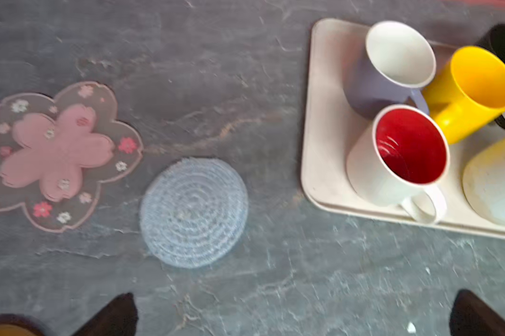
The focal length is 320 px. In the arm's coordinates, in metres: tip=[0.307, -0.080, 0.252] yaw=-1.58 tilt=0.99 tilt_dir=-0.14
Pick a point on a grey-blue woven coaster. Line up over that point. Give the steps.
Grey-blue woven coaster: at (194, 212)
Going straight down, the gripper lands at: (240, 317)
Gap right in the image ~ -0.054 m
Gap up in the image ~ 0.090 m
Image right, in the arm's axes = (cos(yaw), sin(yaw)) = (cos(-1.58), sin(-1.58)) = (-0.009, -1.000)
Image up, in the arm's axes = (-sin(yaw), cos(yaw)) = (1.000, -0.009)
Move = gap right * image right + gap up * image up = -0.054 * (-0.009, -1.000) + 0.090 * (1.000, -0.009) = (0.090, 0.053) m
New position = tip + move = (0.307, -0.080) + (0.090, 0.053) = (0.397, -0.027) m
Distance to move = sqrt(0.090**2 + 0.053**2) = 0.104 m
Already lined up (within 0.02 m)? 0.104 >= 0.02, so no
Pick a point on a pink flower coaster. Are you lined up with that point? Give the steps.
Pink flower coaster: at (53, 152)
Going straight down, the gripper lands at: (240, 317)
Gap right in the image ~ -0.200 m
Gap up in the image ~ 0.140 m
Image right, in the arm's axes = (cos(yaw), sin(yaw)) = (cos(-1.58), sin(-1.58)) = (-0.009, -1.000)
Image up, in the arm's axes = (-sin(yaw), cos(yaw)) = (1.000, -0.009)
Move = gap right * image right + gap up * image up = -0.200 * (-0.009, -1.000) + 0.140 * (1.000, -0.009) = (0.142, 0.199) m
New position = tip + move = (0.307, -0.080) + (0.142, 0.199) = (0.449, 0.119) m
Distance to move = sqrt(0.142**2 + 0.199**2) = 0.244 m
Lined up (within 0.02 m)? 0.244 >= 0.02, so no
